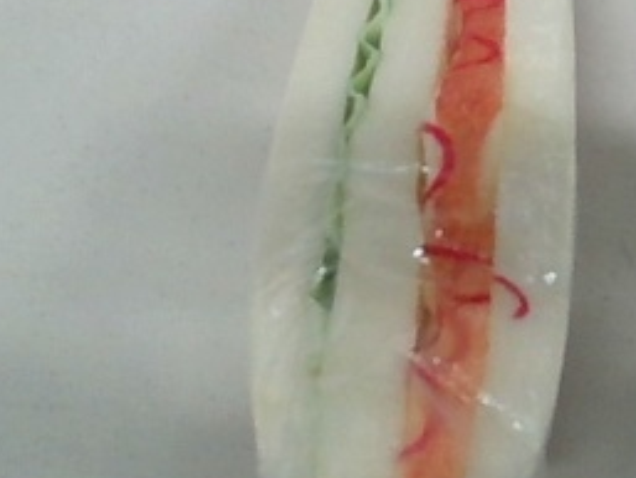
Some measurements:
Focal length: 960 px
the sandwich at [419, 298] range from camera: 5.0 in
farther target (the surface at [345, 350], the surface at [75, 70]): the surface at [75, 70]
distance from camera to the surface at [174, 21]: 8.5 in
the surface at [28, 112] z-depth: 9.0 in
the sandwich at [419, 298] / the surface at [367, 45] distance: 1.9 in
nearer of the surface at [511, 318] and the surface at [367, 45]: the surface at [511, 318]
